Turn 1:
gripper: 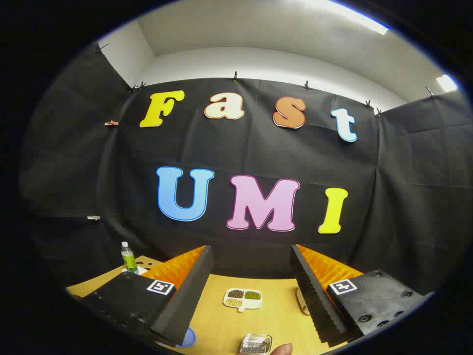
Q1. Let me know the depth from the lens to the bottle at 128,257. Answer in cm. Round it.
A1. roughly 53 centimetres

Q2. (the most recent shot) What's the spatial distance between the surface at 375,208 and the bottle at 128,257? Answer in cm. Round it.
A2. roughly 139 centimetres

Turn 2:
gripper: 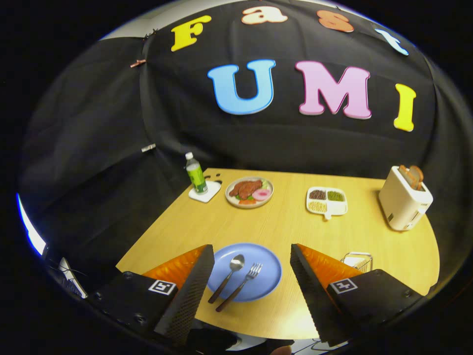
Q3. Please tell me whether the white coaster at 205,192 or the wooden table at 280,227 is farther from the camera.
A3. the white coaster

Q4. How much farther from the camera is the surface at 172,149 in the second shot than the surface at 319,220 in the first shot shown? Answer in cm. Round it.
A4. 23 centimetres

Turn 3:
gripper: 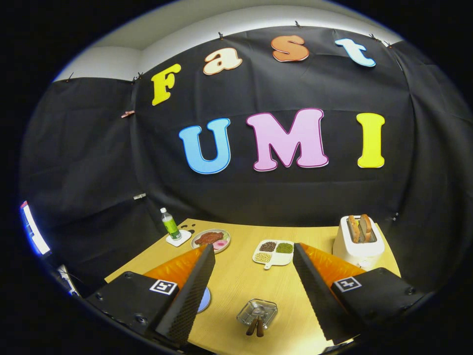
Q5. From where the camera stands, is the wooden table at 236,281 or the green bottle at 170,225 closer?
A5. the wooden table

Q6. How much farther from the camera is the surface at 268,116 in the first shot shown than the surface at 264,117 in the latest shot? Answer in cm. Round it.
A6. 11 centimetres

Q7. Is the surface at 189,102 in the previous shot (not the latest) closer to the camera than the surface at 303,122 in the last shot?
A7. no

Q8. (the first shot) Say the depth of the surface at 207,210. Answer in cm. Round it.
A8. roughly 79 centimetres

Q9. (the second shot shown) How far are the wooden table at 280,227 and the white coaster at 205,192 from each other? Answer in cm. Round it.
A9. roughly 39 centimetres

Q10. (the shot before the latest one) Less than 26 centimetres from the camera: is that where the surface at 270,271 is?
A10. no

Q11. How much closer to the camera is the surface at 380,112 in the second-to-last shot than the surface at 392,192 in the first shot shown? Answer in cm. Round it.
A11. 20 centimetres

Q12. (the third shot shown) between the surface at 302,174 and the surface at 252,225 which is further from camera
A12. the surface at 252,225

